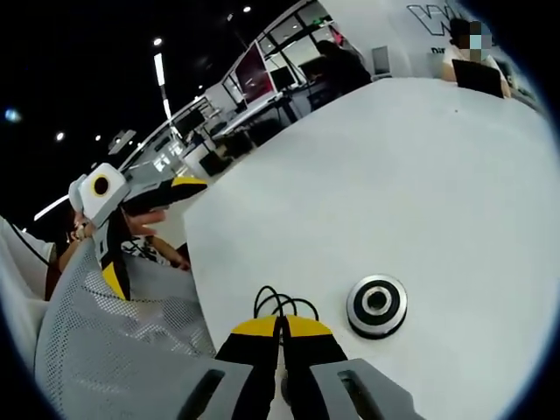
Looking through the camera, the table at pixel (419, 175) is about 6.6 inches away.
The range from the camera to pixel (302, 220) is 8.5 inches.
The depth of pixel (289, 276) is 6.8 inches.
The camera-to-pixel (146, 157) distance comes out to 160.9 inches.
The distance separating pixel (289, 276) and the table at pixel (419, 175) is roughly 7.4 inches.
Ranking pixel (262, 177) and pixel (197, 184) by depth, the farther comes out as pixel (262, 177).
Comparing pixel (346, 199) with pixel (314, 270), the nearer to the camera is pixel (314, 270).
